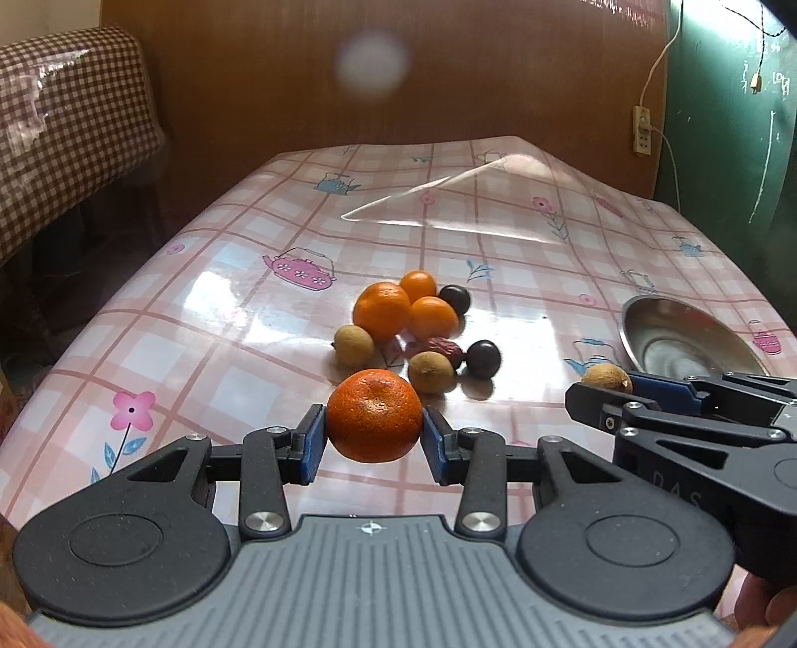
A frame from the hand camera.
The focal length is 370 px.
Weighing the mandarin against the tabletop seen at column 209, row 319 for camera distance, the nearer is the mandarin.
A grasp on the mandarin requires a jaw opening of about 3.3cm.
